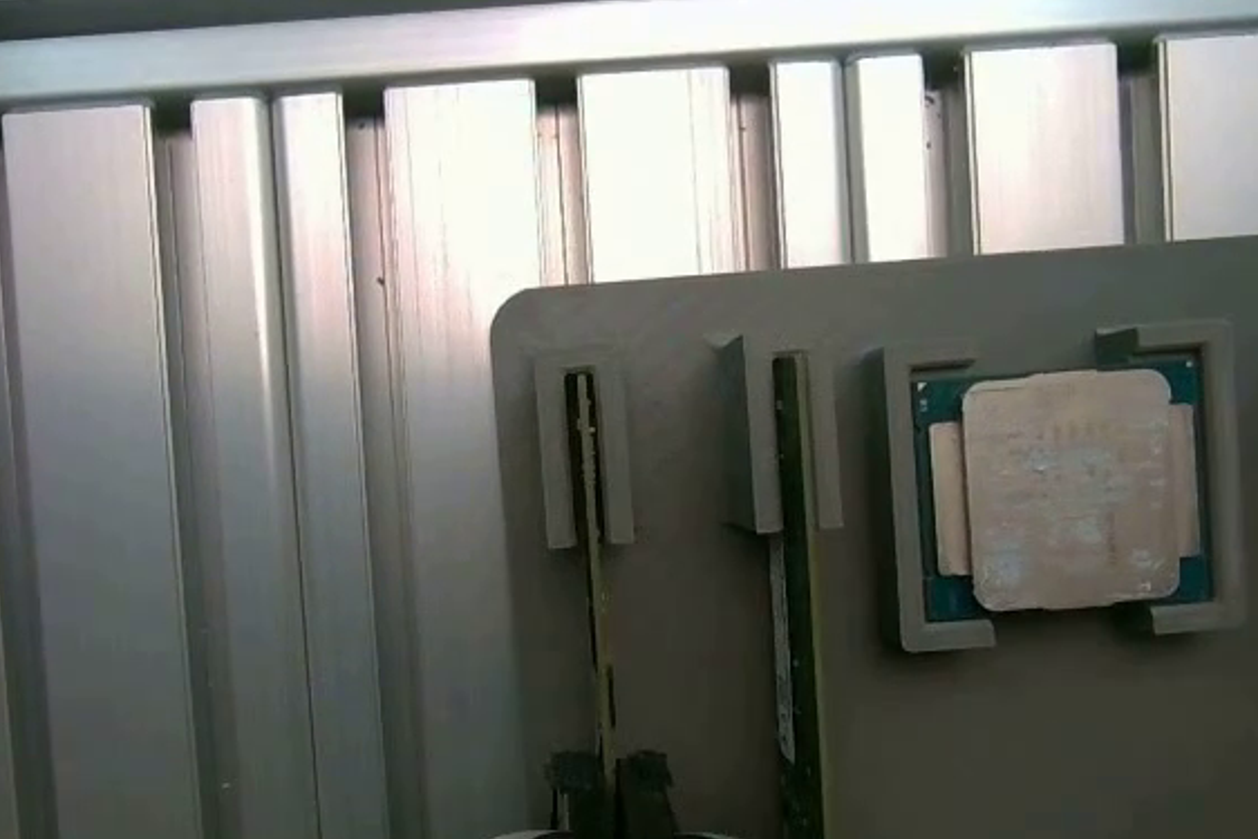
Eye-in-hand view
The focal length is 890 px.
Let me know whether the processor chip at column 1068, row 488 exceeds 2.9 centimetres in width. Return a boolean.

True

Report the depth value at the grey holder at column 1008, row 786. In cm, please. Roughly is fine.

It's about 17 centimetres away.

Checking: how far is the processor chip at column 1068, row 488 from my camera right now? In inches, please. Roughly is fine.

Estimated at 6 inches.

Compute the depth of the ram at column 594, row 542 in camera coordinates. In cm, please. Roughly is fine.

It's about 15 centimetres away.

